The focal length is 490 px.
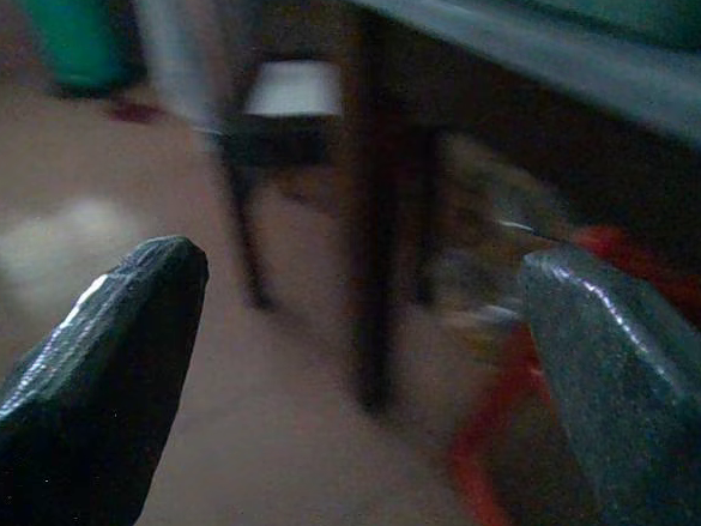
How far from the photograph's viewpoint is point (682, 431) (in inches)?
2.32

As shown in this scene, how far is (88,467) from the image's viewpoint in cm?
6.2

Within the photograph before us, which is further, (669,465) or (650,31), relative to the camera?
(650,31)

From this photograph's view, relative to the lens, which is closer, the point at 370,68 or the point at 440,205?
the point at 370,68

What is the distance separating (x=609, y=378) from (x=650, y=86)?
16.6 cm

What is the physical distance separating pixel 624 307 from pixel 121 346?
0.235 ft

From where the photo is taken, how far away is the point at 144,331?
7.3 centimetres

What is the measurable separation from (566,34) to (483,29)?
0.054m

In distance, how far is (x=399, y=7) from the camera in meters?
0.313

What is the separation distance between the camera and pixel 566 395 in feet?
0.277

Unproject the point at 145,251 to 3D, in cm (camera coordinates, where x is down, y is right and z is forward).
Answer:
(-0.2, -3.6, 8.6)

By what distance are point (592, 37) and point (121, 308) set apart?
0.215 metres

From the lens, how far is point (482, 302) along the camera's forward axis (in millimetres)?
900

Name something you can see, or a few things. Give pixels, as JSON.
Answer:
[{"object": "table leg", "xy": [370, 207]}]

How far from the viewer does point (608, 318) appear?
72 millimetres

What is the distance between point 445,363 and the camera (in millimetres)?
942

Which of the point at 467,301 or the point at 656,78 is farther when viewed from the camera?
the point at 467,301

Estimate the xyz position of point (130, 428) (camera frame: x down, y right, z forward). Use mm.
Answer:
(24, -31, 69)
